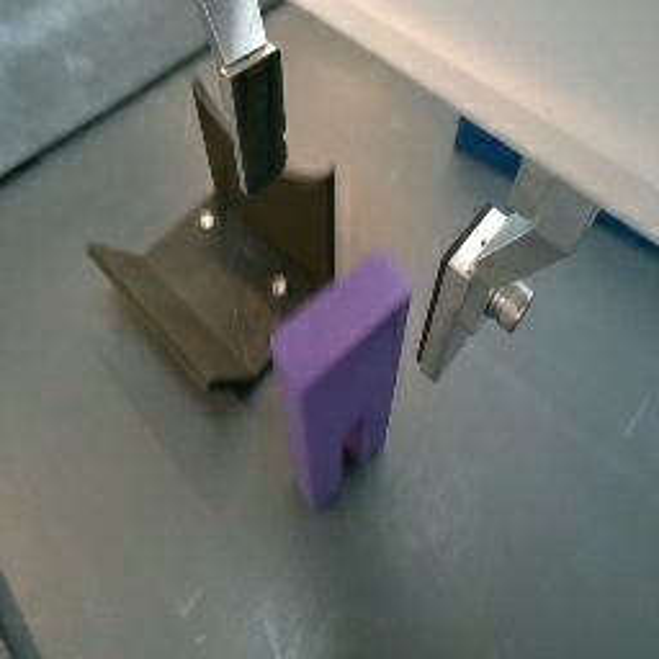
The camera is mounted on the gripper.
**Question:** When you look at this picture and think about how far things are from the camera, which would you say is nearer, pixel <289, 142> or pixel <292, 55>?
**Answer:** Pixel <289, 142>

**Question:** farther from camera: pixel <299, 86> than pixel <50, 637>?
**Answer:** Yes

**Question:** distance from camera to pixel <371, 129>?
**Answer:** 35.9 centimetres

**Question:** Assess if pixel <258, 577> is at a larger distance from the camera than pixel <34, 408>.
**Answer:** No

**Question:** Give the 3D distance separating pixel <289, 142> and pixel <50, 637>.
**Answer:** 30.3 centimetres

